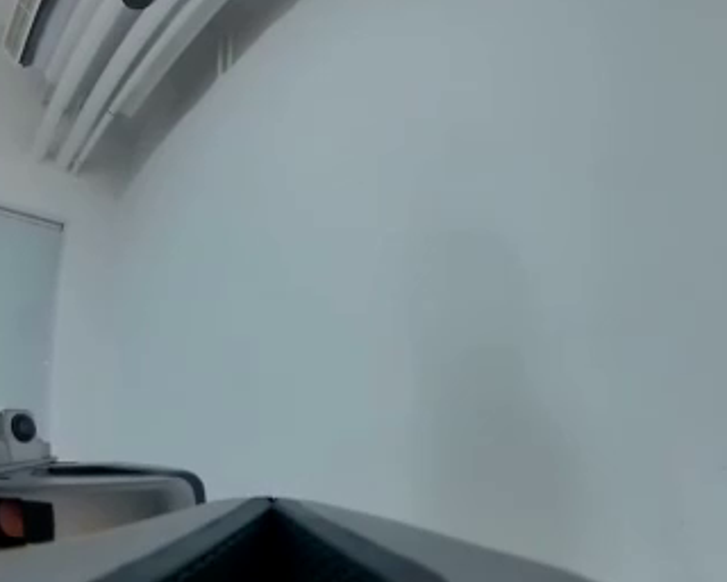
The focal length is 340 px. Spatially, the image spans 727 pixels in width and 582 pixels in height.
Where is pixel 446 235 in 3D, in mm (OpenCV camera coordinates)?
(147, -99, 619)

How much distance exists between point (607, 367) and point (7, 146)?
2.453 metres

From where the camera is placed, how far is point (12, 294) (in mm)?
1083

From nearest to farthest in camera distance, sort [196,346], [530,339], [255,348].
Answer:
[530,339] < [255,348] < [196,346]

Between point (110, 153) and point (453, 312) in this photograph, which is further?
point (110, 153)

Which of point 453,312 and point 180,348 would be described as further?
point 180,348

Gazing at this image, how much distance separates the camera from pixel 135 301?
4.128ft

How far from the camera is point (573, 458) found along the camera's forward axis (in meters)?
0.438

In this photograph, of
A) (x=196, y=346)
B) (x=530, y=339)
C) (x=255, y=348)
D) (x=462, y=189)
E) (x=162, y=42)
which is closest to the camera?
(x=530, y=339)

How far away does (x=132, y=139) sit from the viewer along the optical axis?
178.7 cm

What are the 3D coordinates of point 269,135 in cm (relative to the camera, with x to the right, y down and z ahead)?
(-26.5, -46.9, 96.4)

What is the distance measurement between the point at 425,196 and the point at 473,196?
0.296 ft

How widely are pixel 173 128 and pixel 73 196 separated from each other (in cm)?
71.7

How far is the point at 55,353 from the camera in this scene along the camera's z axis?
3.863 feet

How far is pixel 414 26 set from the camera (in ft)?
2.481

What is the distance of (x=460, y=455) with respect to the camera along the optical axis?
51.5 centimetres

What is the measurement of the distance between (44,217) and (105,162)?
0.532m

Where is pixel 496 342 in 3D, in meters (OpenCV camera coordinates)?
(0.211, 0.077, 0.537)

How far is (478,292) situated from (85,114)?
5.976 feet

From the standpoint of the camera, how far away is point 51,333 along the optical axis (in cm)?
119.6

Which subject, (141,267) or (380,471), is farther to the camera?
(141,267)

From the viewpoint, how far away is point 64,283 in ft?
4.289

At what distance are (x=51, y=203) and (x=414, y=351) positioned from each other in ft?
6.352
